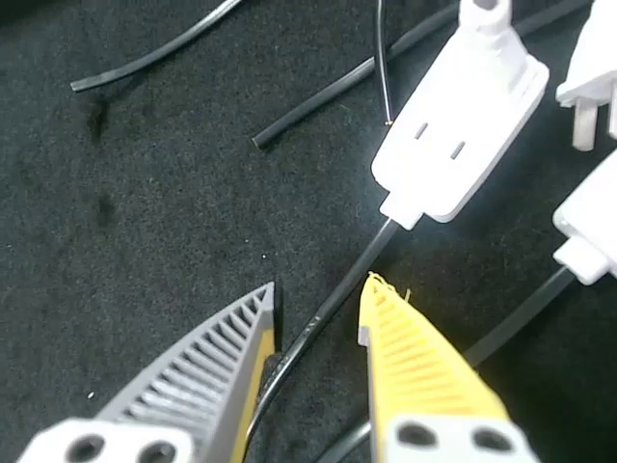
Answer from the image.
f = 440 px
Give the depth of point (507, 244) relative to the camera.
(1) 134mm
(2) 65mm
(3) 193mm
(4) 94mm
1
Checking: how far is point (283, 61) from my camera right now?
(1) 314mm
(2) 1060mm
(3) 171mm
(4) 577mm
3
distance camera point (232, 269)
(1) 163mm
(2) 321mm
1
